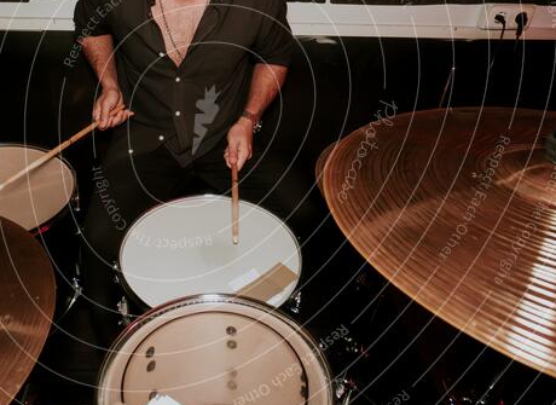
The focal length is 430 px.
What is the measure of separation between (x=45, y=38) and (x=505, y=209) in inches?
91.2

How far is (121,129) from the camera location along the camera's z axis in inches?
66.3

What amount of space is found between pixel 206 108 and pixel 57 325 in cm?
102

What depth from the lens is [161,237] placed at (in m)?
1.21

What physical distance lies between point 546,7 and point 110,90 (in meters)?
2.54

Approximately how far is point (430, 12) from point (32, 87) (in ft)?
7.46

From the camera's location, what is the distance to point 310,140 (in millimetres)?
2101

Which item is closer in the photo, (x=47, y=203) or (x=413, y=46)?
(x=47, y=203)

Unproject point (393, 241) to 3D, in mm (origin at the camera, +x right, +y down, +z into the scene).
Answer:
(227, 73, 946)

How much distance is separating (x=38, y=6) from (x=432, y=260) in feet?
7.66

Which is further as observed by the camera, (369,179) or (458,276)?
(369,179)

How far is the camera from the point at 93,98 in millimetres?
1978

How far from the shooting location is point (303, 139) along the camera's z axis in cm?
209

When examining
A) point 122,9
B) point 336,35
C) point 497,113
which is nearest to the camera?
point 497,113

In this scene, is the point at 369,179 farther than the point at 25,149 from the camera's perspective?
No

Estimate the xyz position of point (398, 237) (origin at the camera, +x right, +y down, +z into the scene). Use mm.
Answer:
(238, 66, 952)

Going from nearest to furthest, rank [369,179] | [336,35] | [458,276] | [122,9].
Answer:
1. [458,276]
2. [369,179]
3. [122,9]
4. [336,35]

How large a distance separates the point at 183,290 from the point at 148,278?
0.10 metres

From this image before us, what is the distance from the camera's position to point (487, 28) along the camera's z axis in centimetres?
263

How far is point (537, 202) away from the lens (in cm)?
99

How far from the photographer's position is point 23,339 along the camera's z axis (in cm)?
80

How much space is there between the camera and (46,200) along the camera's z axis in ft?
4.09

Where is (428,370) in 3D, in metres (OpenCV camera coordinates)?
(0.43, 0.49, 1.44)
